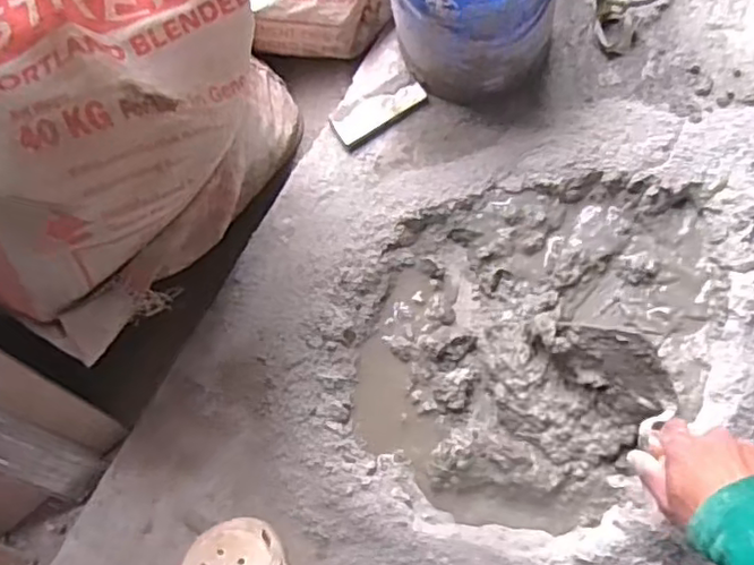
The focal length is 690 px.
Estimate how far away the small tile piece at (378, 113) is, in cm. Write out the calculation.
Endpoints: (336, 138), (422, 87)
Real size ≈ 10.8 cm
Size in pixels = √((422 − 336)² + (138 − 87)²) = 100 px
Distance from the camera = focal length × real size / size in pixels = 690 × 10.8 / 100 = 74.5 cm
